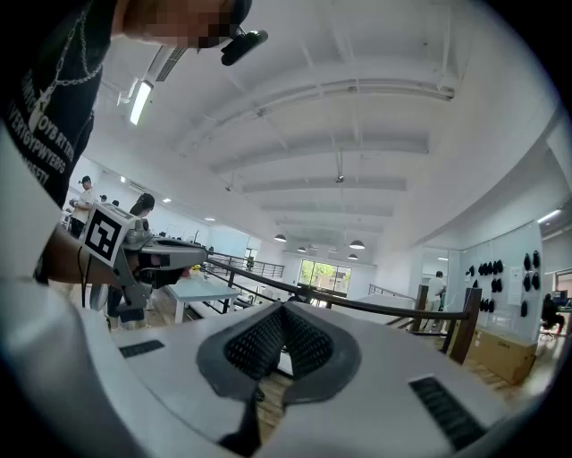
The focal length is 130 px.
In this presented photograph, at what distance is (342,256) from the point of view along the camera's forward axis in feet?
20.592

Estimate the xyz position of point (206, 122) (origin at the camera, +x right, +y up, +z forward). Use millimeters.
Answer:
(-1572, 2198, 2014)

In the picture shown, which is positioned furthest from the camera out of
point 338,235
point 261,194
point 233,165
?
point 338,235

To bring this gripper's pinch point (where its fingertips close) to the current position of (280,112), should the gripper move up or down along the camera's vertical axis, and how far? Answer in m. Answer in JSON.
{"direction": "up", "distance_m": 2.195}

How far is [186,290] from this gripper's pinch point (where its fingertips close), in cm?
150.4

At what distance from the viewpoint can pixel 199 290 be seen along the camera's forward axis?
1.250 m

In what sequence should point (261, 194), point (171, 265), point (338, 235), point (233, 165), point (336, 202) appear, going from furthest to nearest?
point (338, 235), point (261, 194), point (336, 202), point (233, 165), point (171, 265)

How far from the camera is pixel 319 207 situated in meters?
5.151

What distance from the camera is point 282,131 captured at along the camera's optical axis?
2351mm

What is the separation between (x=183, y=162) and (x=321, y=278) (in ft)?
24.020

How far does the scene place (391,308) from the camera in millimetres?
1005

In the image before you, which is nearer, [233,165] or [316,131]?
[316,131]

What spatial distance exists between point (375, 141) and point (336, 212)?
3.078 m

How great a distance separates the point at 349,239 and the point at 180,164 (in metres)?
7.310

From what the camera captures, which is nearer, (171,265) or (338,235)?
(171,265)

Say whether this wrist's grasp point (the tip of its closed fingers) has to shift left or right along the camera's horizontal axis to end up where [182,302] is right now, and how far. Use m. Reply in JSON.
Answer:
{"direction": "left", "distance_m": 0.934}

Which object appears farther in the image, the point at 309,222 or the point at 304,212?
the point at 309,222

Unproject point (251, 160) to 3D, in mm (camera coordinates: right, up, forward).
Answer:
(-897, 1904, 3223)

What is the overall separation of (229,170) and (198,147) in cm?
110.8

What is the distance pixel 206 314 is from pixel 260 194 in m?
4.508

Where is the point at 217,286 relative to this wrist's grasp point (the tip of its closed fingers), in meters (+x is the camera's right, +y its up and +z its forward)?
(-0.871, -0.634, 1.457)

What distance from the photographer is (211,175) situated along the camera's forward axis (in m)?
4.204

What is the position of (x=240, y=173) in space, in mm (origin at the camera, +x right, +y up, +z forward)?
(-1473, 1970, 4078)

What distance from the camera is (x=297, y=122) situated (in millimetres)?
2094

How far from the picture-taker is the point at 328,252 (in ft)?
21.103

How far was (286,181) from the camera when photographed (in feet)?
14.015

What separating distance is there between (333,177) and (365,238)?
392.6 centimetres
